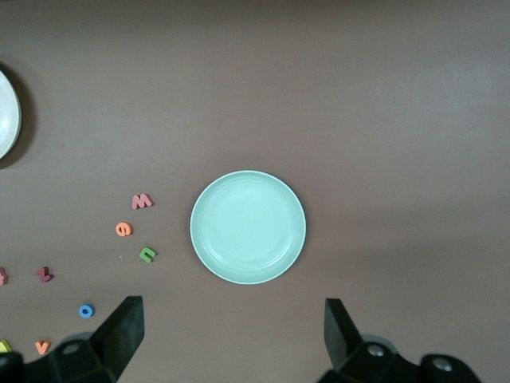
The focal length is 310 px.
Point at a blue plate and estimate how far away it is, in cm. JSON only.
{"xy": [249, 223], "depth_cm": 54.9}
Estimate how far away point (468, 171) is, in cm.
53.4
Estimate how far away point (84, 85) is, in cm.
53.4
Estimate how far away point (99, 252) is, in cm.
56.6
